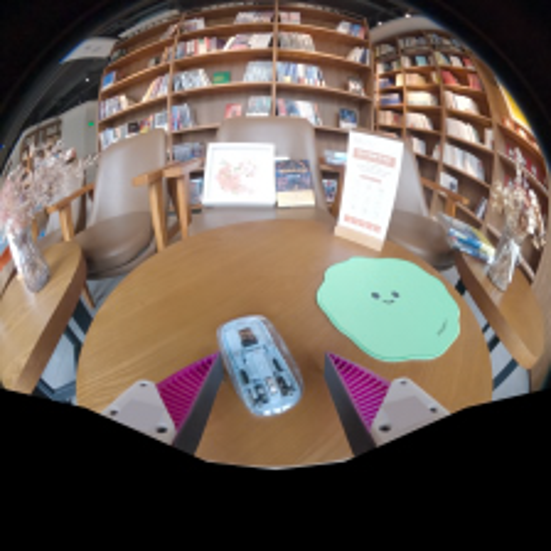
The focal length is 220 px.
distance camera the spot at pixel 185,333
~22.7 cm
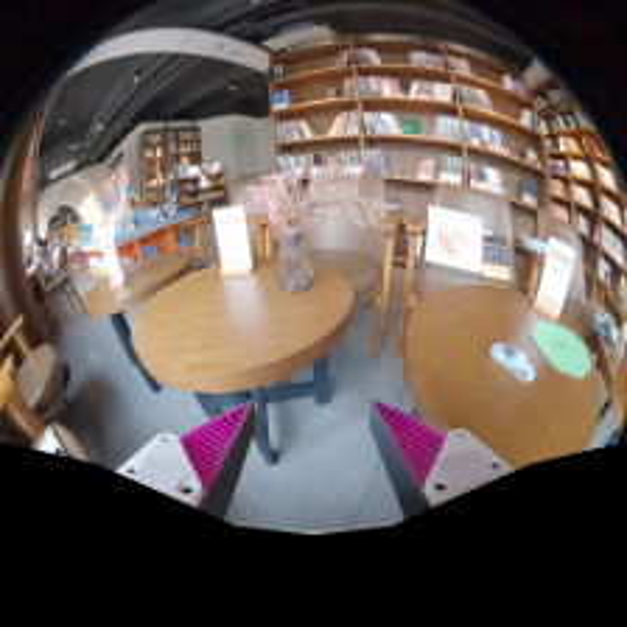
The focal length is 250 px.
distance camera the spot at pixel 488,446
~22.0 cm
